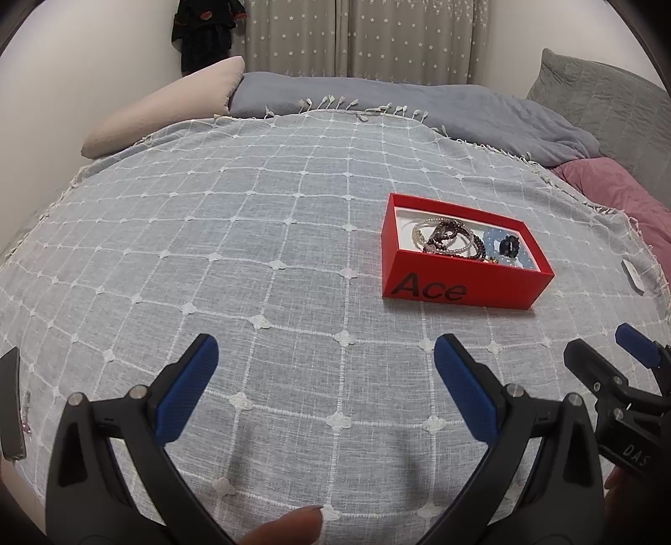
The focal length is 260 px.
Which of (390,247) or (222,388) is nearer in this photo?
(222,388)

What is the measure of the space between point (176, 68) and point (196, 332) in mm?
2351

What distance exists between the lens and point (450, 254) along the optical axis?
0.699 ft

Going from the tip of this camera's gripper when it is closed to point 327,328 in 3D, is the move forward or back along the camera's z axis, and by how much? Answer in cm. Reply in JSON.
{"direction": "forward", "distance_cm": 7.9}

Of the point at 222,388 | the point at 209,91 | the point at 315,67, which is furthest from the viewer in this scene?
the point at 315,67

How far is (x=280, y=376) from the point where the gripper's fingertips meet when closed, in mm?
75

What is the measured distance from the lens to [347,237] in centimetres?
28.9

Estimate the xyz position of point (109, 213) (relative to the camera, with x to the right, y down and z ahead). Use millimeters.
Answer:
(-382, -90, 333)

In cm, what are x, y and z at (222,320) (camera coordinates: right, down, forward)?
(-8.8, 4.9, 20.8)

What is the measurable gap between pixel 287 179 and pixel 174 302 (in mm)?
252

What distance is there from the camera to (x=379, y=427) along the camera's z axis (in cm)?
15.1

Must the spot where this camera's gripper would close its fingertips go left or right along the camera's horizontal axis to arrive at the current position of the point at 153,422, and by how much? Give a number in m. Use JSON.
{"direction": "left", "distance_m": 0.050}

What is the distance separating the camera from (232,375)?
0.175m

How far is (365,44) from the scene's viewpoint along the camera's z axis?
153.4 centimetres

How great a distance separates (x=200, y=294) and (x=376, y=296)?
0.550 feet

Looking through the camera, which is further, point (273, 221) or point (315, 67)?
point (315, 67)

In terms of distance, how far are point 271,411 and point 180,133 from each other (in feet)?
2.397

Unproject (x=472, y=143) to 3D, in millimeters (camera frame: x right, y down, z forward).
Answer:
(433, -356, 609)

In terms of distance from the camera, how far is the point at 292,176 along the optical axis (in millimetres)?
392

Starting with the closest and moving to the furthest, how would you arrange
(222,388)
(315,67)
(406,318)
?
(222,388) → (406,318) → (315,67)

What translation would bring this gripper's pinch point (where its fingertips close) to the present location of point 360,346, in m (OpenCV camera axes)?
(0.029, 0.031, 0.068)

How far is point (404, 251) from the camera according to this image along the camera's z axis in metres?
0.192

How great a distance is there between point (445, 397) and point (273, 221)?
262 mm

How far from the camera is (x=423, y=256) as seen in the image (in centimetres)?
19.2

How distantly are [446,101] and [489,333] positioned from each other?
108.3cm

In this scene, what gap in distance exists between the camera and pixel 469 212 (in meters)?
0.252

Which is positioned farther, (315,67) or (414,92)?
(315,67)
